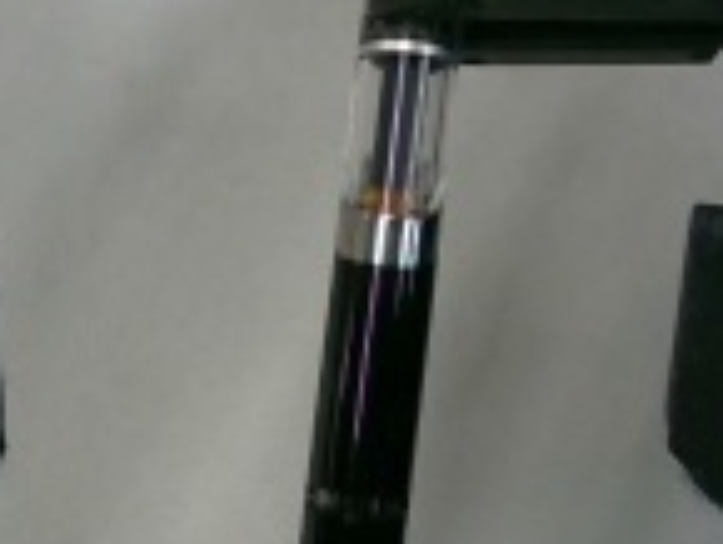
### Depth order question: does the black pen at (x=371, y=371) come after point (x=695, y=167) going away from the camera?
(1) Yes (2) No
(2)

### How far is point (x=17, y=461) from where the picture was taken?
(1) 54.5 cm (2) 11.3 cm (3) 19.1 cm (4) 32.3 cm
(3)

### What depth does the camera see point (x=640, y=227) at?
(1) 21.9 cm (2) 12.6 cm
(1)

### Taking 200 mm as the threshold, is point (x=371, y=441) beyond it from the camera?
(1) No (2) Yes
(1)

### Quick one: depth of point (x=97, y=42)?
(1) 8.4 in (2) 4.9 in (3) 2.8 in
(1)

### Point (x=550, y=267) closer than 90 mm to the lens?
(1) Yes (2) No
(2)

